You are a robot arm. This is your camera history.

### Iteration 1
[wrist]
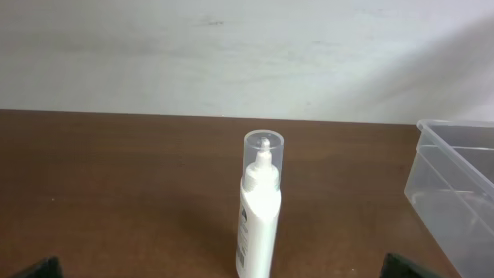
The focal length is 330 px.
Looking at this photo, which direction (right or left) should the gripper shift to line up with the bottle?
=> right

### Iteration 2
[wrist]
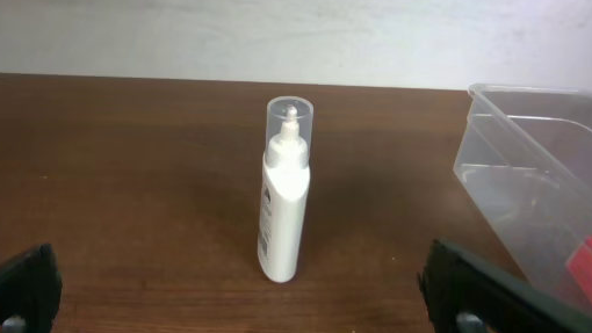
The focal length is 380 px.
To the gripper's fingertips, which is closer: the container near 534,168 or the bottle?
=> the bottle
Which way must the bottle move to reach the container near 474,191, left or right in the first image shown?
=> right
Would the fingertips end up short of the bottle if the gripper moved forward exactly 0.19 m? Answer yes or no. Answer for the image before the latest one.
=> no
